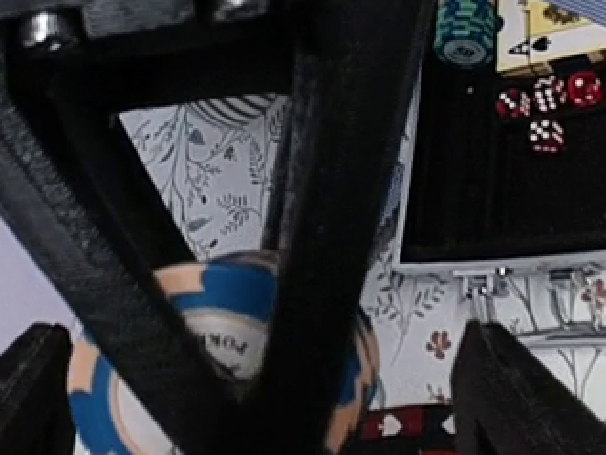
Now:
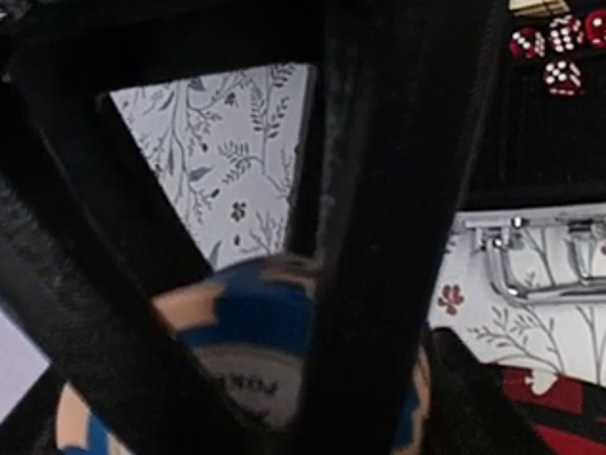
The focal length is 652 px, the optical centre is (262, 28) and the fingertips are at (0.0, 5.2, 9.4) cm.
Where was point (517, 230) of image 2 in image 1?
[501, 278]
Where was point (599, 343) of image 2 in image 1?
[579, 383]
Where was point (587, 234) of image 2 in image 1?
[568, 281]
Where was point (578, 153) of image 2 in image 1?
[560, 206]
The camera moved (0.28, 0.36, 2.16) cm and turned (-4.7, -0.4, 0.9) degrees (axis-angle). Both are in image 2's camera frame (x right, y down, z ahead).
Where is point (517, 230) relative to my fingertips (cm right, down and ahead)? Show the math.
Match in image 1: (501, 278)
Lens distortion: too large to triangulate
Estimated depth: about 31.3 cm
Right of the camera: about 13.3 cm
Down from the camera: about 10.5 cm
Offset = (right, down, depth) - fingertips = (13.3, 10.5, 31.3) - (0.0, 5.2, 9.4) = (13.3, 5.3, 21.9) cm
If I closed now, would that point be between the fingertips? no
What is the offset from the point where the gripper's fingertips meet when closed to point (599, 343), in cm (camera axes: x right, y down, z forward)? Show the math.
Match in image 1: (579, 383)
Lens distortion: too large to triangulate
Estimated depth: about 25.2 cm
Right of the camera: about 15.7 cm
Down from the camera: about 14.6 cm
Offset = (right, down, depth) - fingertips = (15.7, 14.6, 25.2) - (0.0, 5.2, 9.4) = (15.7, 9.4, 15.8) cm
If I closed now, would that point be between the fingertips? no
